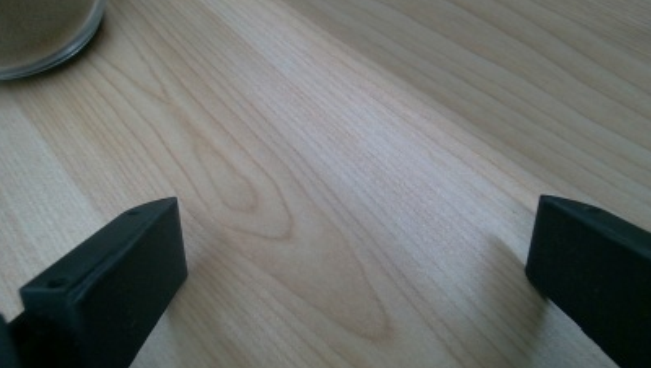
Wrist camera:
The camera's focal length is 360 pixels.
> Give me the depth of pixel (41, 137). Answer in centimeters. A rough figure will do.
That's 13 cm.
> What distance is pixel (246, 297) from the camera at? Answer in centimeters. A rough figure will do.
It's 11 cm away.
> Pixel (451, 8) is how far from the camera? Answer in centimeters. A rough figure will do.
The camera is 17 cm from pixel (451, 8).
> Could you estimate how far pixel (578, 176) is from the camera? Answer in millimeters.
Somewhere near 130 mm.
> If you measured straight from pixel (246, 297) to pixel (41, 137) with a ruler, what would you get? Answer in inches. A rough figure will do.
approx 4 in
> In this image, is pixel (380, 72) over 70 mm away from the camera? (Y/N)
Y
